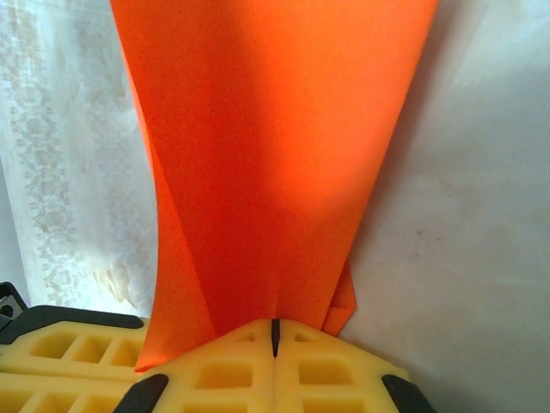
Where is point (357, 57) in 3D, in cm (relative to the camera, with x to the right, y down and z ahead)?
(1.5, -2.8, 6.1)

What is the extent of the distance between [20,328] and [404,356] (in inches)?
4.34

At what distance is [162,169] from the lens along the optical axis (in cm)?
8.8

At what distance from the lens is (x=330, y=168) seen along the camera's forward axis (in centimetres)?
6.9

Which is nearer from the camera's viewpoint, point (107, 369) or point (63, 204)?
point (107, 369)

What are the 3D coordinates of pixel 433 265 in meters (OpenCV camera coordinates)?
(0.029, 0.010, 0.062)

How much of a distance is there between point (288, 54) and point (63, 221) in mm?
287

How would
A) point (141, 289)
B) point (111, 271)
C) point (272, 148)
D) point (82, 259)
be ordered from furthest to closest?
point (82, 259) → point (111, 271) → point (141, 289) → point (272, 148)

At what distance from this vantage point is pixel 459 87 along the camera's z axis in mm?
54

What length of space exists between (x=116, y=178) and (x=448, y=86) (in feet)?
0.53

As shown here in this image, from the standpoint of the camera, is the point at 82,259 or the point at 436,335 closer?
the point at 436,335

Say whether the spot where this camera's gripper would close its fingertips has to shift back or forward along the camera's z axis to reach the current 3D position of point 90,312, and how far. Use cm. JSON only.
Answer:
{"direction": "forward", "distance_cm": 1.9}

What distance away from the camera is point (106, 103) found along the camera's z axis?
0.547ft

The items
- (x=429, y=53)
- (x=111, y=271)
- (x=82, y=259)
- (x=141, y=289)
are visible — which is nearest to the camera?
(x=429, y=53)

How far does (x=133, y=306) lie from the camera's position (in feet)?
0.62

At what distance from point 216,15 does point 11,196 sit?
2.040 feet

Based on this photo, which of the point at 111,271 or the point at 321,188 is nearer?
the point at 321,188

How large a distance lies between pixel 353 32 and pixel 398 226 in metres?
0.04

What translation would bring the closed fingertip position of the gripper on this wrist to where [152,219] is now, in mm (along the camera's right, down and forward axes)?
(-55, -31, 56)

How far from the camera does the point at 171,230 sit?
0.09 metres

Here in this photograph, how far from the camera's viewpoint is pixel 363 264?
73 mm

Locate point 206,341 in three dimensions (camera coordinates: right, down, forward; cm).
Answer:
(-2.0, 3.9, 9.9)

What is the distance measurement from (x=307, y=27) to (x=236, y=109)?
0.95 inches

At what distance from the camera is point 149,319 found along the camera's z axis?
10.5 centimetres

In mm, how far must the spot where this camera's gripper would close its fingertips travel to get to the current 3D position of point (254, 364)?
26

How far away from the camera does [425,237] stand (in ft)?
0.20

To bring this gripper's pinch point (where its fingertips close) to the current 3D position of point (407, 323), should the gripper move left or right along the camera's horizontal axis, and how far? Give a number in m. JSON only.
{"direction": "right", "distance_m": 0.026}
